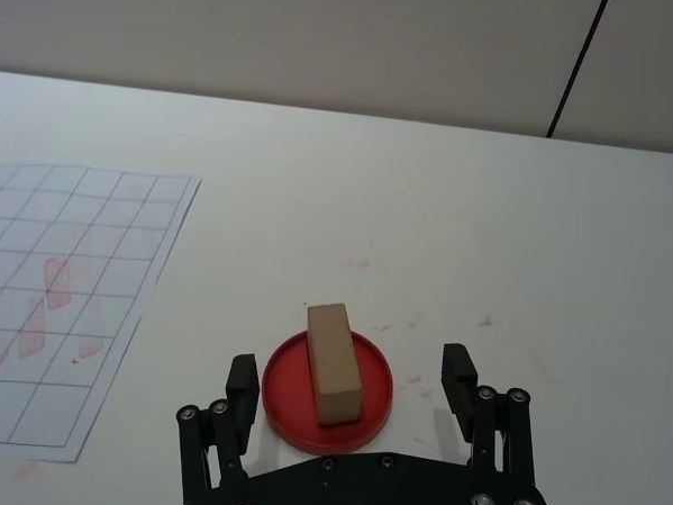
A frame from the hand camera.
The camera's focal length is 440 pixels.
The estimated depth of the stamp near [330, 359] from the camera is 0.220 meters.
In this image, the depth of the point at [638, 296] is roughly 0.303 meters.
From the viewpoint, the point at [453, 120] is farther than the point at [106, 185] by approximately 0.077 meters.
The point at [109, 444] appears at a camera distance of 0.235 meters.
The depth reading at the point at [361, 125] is 0.393 meters.
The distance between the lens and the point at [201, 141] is 0.368 meters.
